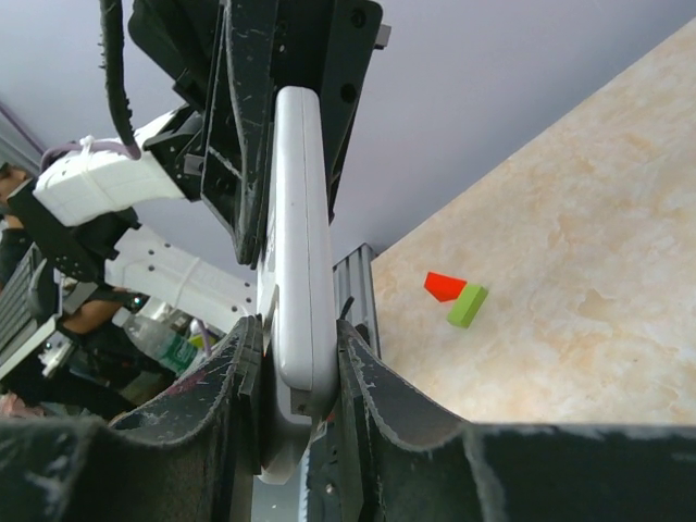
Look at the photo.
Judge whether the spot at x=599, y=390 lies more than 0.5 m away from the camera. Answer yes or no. No
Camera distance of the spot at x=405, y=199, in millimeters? That's 807 mm.
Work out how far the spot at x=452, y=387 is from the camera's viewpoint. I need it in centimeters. 49.7 cm.
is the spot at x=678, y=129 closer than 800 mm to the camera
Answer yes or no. Yes
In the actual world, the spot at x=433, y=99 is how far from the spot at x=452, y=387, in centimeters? Around 43.3 cm, point to point.
